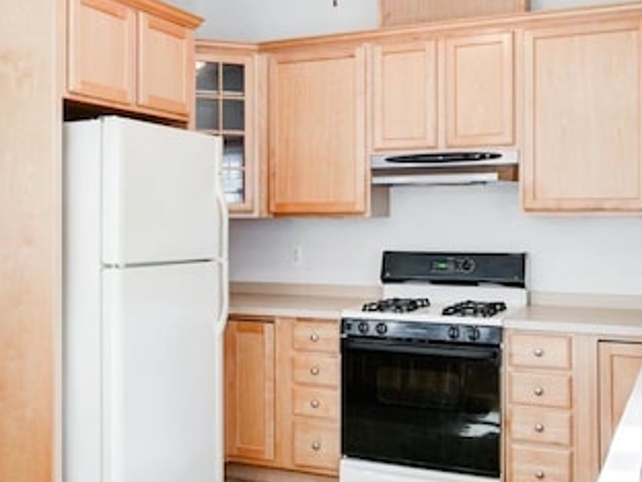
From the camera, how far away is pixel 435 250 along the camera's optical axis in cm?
414

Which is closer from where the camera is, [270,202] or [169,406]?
[169,406]

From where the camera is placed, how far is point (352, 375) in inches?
144

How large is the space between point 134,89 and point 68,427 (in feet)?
4.36

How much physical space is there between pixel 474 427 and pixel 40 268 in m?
1.88

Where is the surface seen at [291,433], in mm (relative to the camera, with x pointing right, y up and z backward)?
(-142, -921, -3864)

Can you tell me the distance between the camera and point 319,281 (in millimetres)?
4454

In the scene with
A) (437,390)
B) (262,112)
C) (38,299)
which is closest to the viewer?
(38,299)

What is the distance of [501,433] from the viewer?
3.40 m

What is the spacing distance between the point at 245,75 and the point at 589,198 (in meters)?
1.82

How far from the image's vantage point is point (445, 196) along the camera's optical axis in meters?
4.11

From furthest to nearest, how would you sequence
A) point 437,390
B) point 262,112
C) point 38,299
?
point 262,112, point 437,390, point 38,299

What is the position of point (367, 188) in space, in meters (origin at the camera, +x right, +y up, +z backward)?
(0.23, 0.26, -3.93)

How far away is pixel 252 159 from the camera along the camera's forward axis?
413 cm

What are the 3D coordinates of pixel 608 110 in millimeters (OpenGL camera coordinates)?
(1252, 570, -3478)

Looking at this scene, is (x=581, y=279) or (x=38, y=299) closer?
(x=38, y=299)

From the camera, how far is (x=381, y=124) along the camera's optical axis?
389 centimetres

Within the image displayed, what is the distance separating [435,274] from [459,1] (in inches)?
53.4

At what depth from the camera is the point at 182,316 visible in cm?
325

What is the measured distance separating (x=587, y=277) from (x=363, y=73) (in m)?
1.47

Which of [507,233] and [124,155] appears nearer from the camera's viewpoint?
[124,155]

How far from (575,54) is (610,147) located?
0.44m

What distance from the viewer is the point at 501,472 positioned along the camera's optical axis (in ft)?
11.2
